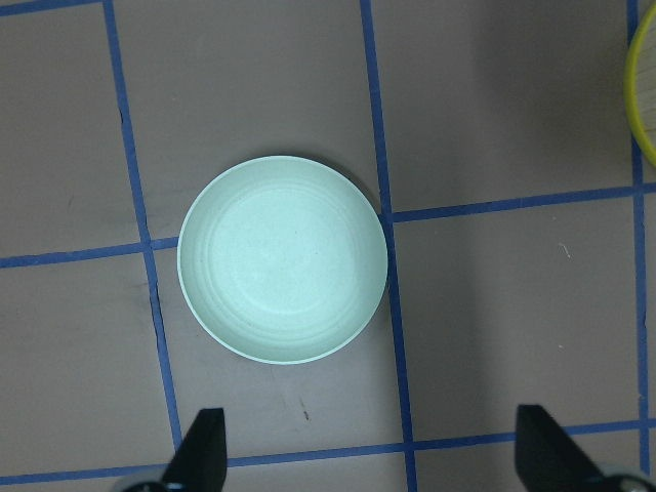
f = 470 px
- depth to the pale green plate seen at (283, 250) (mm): 475
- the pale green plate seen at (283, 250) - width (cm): 20.1
